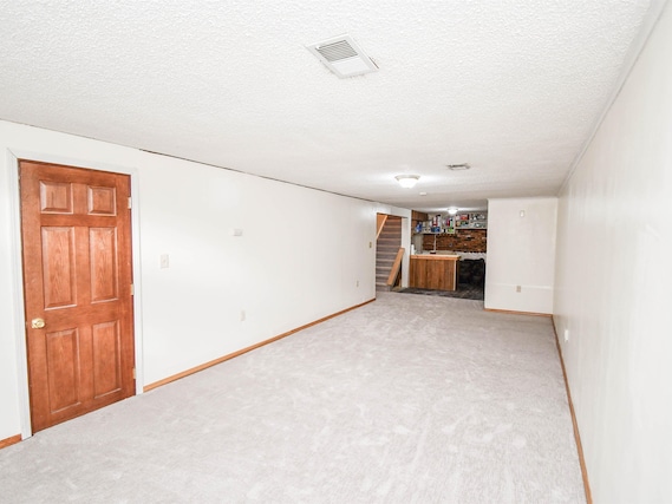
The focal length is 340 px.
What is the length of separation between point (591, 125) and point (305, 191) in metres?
3.71

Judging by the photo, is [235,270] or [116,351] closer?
[116,351]

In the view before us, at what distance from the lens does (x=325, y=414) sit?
2.79 meters

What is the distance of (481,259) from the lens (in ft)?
32.8

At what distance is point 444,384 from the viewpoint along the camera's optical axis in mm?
3311

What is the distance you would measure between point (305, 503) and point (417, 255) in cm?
782

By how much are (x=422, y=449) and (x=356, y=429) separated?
505 millimetres

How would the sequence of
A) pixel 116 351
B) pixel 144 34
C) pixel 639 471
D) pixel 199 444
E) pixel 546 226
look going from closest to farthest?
pixel 639 471 < pixel 144 34 < pixel 199 444 < pixel 116 351 < pixel 546 226

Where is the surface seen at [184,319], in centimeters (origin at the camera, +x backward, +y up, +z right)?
(-358, -68, -153)

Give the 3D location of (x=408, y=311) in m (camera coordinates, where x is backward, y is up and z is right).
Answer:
(-6.49, -1.12, 1.38)

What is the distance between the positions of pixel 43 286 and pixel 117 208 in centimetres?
79

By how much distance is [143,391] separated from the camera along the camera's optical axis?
3.23 m

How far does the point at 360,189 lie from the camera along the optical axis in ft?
17.5

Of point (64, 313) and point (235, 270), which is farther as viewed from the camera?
point (235, 270)

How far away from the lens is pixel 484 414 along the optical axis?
2.74m

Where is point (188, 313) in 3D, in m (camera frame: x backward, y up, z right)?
(-3.60, -0.63, -1.51)

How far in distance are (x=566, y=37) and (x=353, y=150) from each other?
1.85 metres

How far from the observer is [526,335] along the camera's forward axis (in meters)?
4.85

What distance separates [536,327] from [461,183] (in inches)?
106

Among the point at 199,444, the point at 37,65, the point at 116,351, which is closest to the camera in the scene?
the point at 37,65

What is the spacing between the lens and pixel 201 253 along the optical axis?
3.72m

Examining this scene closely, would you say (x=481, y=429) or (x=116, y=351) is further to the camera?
(x=116, y=351)

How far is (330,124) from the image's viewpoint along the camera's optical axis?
7.46 ft
